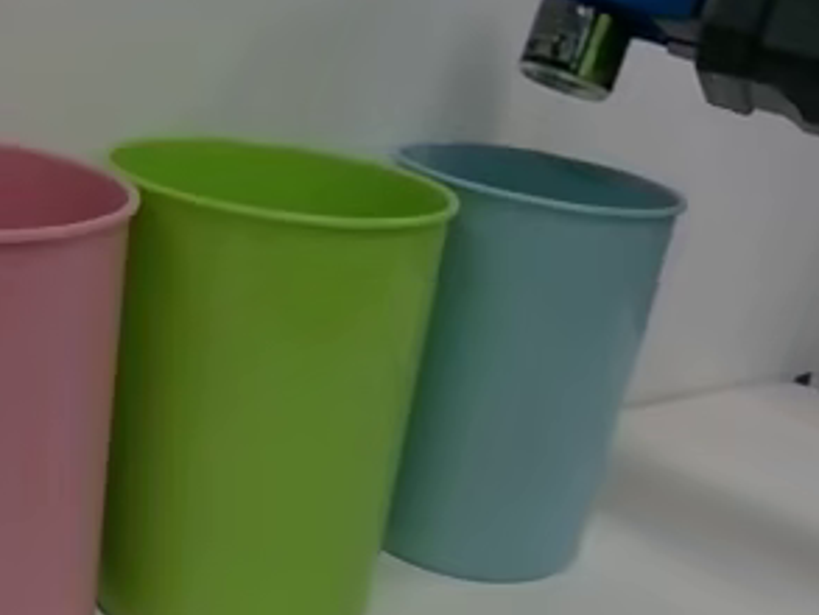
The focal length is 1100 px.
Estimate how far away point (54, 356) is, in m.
0.38
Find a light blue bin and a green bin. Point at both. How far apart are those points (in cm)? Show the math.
Light blue bin: pixel (543, 297), depth ~ 53.1 cm
Green bin: pixel (269, 353), depth ~ 44.8 cm
Difference across the image ~ 13.3 cm
Depth difference = 53.1 - 44.8 = 8.3 cm
Straight-line distance = sqrt(difference across the image**2 + depth difference**2) = sqrt(13.3**2 + 8.3**2) = 15.7 cm
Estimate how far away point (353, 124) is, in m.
0.63
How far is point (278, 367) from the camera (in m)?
0.45
